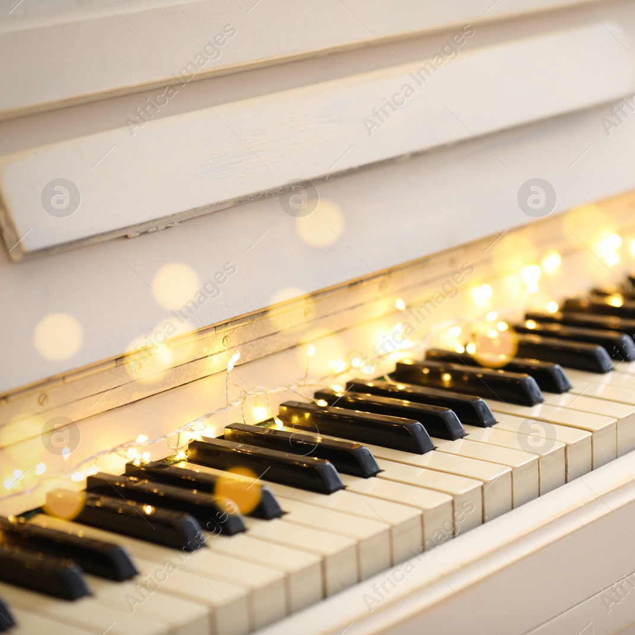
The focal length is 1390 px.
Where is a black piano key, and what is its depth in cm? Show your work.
Pixel: (129, 518)
Endpoints: (49, 499), (205, 539)
Apparent size = √((205 - 49)² + (539 - 499)²) = 161 px
Real size ≈ 7.5 cm
Depth = focal length × real size / apparent size = 1390 × 7.5 / 161 = 64.8 cm
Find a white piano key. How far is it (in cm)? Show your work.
Pixel: (353, 506)
Endpoints: (178, 463), (421, 534)
Apparent size = √((421 - 178)² + (534 - 463)²) = 253 px
Real size ≈ 12.1 cm
Depth = focal length × real size / apparent size = 1390 × 12.1 / 253 = 66.5 cm
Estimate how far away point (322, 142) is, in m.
0.77
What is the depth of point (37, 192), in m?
0.66
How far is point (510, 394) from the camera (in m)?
0.80
